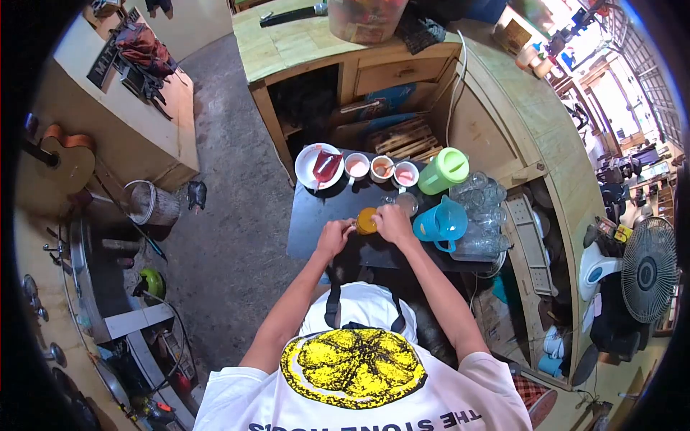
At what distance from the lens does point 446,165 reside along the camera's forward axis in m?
0.586

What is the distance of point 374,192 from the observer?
761mm

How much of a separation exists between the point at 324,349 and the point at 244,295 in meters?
1.263

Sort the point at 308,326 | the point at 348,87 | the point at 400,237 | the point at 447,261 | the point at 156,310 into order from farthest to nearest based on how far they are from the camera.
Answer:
the point at 156,310 > the point at 447,261 > the point at 348,87 > the point at 400,237 > the point at 308,326

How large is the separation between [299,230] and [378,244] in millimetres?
271

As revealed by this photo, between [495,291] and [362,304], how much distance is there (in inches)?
52.59

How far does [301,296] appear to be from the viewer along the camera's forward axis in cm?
42.4

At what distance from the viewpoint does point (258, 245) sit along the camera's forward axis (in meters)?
1.335

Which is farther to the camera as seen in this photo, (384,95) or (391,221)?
(384,95)

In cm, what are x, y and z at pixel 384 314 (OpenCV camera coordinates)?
(6.5, 21.1, 44.0)

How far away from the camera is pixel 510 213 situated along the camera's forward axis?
83.4 cm

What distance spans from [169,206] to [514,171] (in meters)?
2.024

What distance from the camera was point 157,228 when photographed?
4.182 feet

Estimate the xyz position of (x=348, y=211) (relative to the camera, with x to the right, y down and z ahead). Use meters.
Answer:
(-0.018, -0.018, 0.744)

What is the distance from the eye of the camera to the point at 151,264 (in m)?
1.177

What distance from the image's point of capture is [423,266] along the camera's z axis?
17.67 inches

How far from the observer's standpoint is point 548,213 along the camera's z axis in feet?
2.521

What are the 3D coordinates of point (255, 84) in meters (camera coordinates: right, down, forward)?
(-0.269, -0.359, 0.480)

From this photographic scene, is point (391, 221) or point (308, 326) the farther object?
point (391, 221)

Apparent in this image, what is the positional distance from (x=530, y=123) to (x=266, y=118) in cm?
91.6

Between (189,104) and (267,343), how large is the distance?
2106mm

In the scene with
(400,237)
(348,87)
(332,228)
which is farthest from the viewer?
(348,87)
